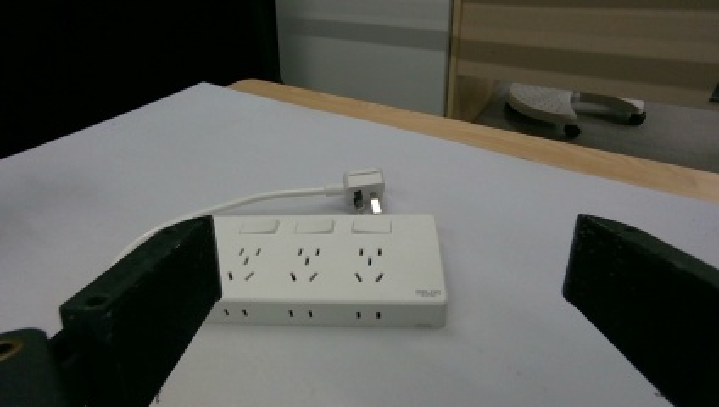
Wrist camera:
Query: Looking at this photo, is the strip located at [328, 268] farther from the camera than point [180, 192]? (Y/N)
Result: N
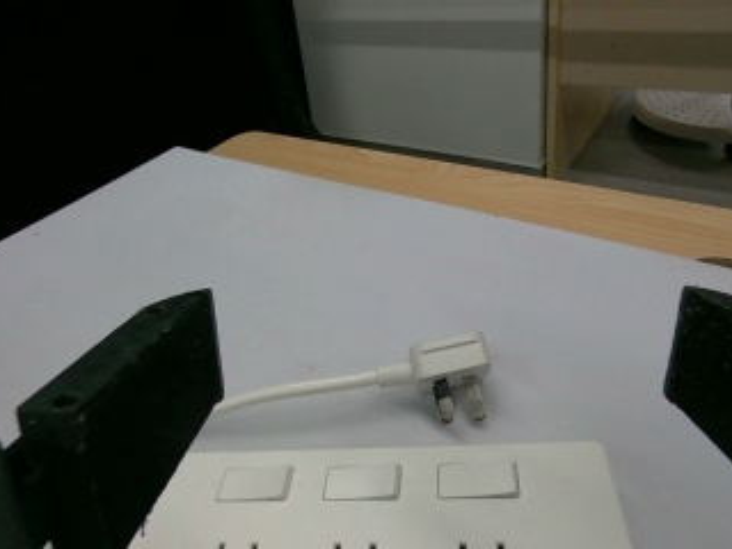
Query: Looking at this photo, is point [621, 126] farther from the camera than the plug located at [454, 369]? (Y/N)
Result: Y
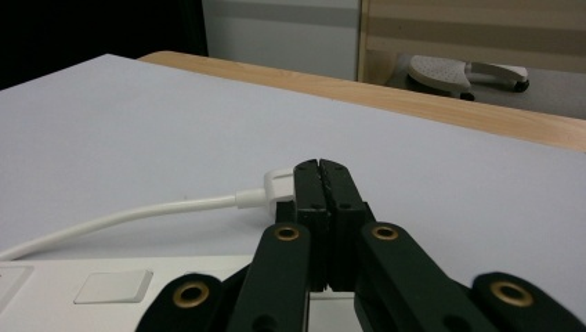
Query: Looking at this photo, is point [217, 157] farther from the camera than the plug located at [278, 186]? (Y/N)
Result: Y
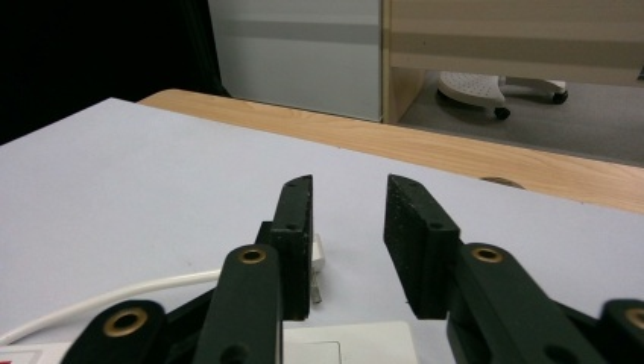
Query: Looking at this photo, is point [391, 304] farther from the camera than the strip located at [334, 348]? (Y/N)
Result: Y
